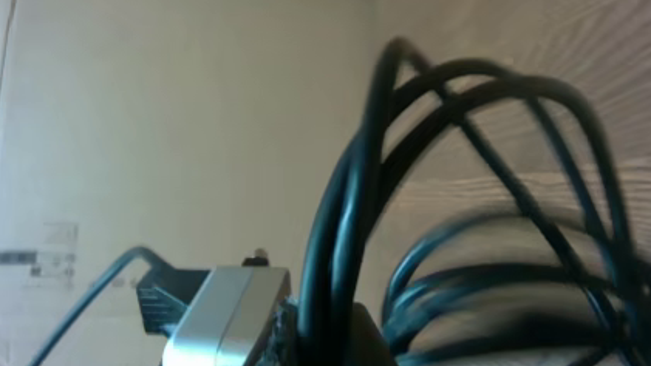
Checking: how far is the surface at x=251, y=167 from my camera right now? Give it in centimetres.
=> Seen from the camera, the surface at x=251, y=167 lies at a depth of 93.4 centimetres.
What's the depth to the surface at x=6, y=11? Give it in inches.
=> The surface at x=6, y=11 has a depth from the camera of 33.5 inches.
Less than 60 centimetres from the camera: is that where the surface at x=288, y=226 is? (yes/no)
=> no
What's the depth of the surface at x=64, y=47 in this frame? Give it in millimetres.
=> The surface at x=64, y=47 is at a depth of 870 millimetres.
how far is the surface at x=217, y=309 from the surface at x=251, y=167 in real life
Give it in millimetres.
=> The distance of the surface at x=251, y=167 from the surface at x=217, y=309 is about 806 millimetres.
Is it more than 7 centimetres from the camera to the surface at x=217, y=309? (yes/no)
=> yes
